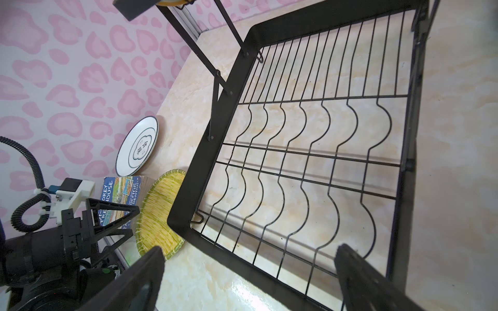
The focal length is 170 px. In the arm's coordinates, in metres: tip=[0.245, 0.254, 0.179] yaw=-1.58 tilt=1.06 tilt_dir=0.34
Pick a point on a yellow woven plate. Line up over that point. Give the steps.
Yellow woven plate: at (154, 233)
Where the gripper would land: (313, 255)
Offset right in the image ≈ -0.321 m
Offset up in the image ≈ 0.041 m
Image right, in the arm's axes = (cos(yaw), sin(yaw)) = (cos(-1.58), sin(-1.58)) = (-0.009, -1.000)
Image up, in the arm's axes = (-sin(yaw), cos(yaw)) = (1.000, -0.009)
Move = offset right × image right + offset up × image up = -0.321 × (-0.009, -1.000) + 0.041 × (1.000, -0.009) = (0.044, 0.321) m
New position = tip + move = (0.245, 0.254) + (0.044, 0.321) = (0.289, 0.575) m
Length of the move = √(0.044² + 0.321²) = 0.324 m
Lined up already (within 0.02 m)? 0.324 ≥ 0.02, so no
